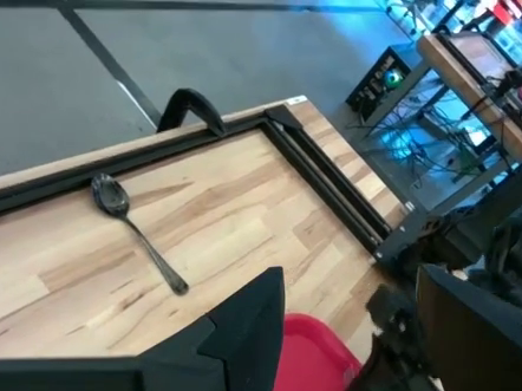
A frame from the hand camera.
gap fingertips the spoon near (111, 196): 42 cm
